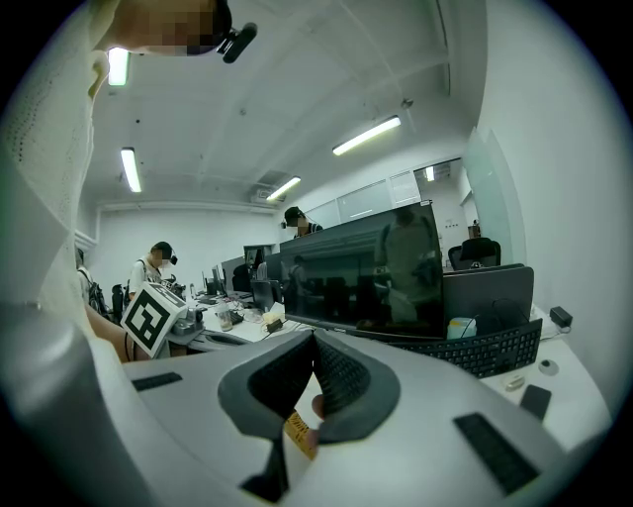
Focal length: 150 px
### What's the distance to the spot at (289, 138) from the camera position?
~248cm

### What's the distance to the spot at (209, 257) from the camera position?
~334cm

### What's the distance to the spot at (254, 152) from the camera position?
~273cm

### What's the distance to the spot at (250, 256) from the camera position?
~448cm

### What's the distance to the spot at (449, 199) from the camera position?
~240cm

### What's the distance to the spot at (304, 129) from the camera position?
~226cm

